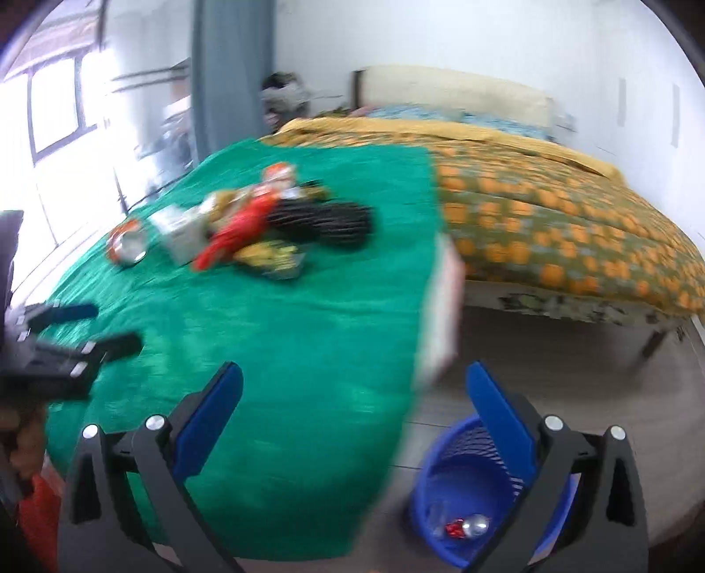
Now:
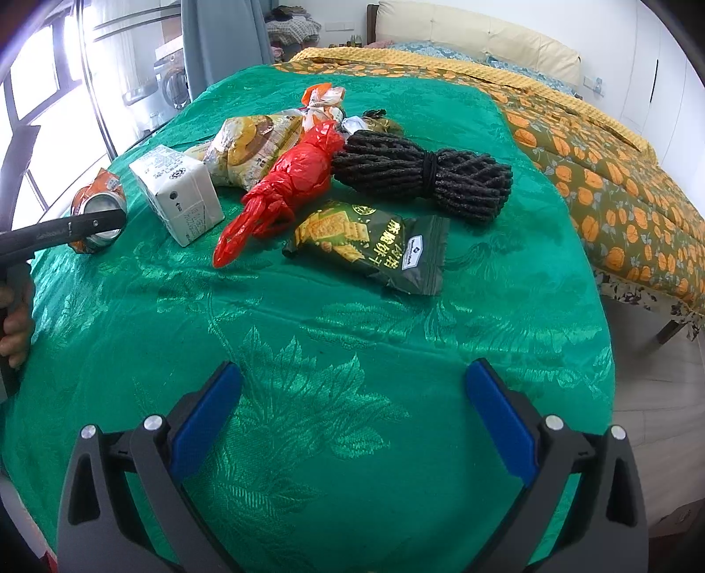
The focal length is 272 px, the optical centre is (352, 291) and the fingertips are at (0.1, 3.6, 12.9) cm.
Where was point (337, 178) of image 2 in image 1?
[270, 225]
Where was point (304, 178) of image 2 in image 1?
[245, 227]
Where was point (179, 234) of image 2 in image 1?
[179, 258]
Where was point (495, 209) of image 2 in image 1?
[359, 235]
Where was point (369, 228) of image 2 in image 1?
[276, 251]
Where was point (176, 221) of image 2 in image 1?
[178, 250]
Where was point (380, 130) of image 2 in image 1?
[308, 195]
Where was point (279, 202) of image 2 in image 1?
[230, 240]
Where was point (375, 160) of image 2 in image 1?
[285, 215]
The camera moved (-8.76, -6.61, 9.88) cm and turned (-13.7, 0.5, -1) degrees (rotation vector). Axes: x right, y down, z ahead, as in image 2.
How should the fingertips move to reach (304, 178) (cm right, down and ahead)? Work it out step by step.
In image 1: (245, 227)
Lens distortion: too large to triangulate
Depth by eye ~ 14.4 cm
Right of the camera ~ -2.7 cm
Down from the camera ~ -6.4 cm
Offset = (right, down, depth) - fingertips = (-2.7, -6.4, 14.4) - (0.1, 3.6, 12.9) = (-2.8, -10.0, 1.5) cm
Between the fingers? no
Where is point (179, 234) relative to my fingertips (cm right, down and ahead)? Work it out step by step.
In image 1: (179, 258)
Lens distortion: large, but it has little effect on this depth
Without the rotation = (179, 258) rotated by (13.7, -0.5, 1) degrees = (166, 185)
Disparity in y = 185 - 234 = -49 px
Pixels from centre = 185 - 291 = -106 px
Depth = (focal length * move down - pixels from centre * move ahead) / disparity = (272 * (-6.61) - (-106) * 9.88) / (-49) = (-1797.92 - (-1047.28)) / (-49) = -750.64 / (-49) = 15.3 cm
Right of the camera ~ -11.6 cm
Down from the camera ~ -3.8 cm
Offset = (right, down, depth) - fingertips = (-11.6, -3.8, 15.3) - (0.1, 3.6, 12.9) = (-11.7, -7.4, 2.4) cm
Between the fingers? no
